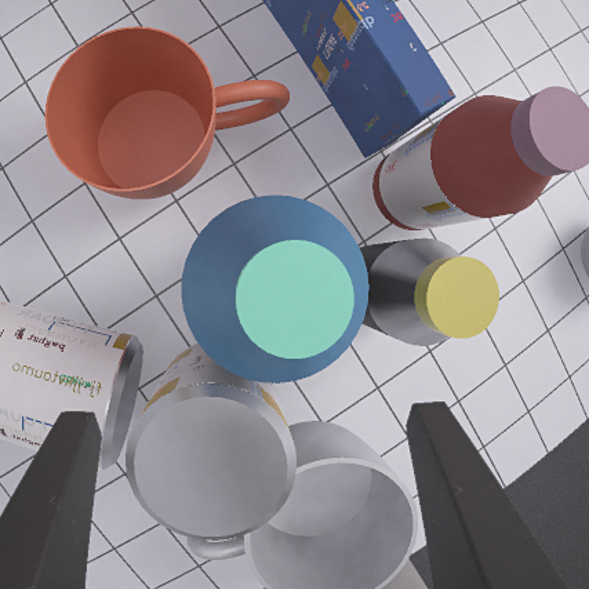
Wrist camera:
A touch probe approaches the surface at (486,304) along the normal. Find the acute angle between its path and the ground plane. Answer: 90°.
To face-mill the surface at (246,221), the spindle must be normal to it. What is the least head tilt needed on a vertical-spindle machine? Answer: 60°.
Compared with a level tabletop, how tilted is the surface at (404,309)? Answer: 68°.
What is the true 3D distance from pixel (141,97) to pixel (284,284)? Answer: 21.4 cm.
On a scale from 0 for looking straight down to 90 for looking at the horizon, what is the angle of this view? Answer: 8°.
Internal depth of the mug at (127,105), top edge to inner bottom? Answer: 7.4 cm.
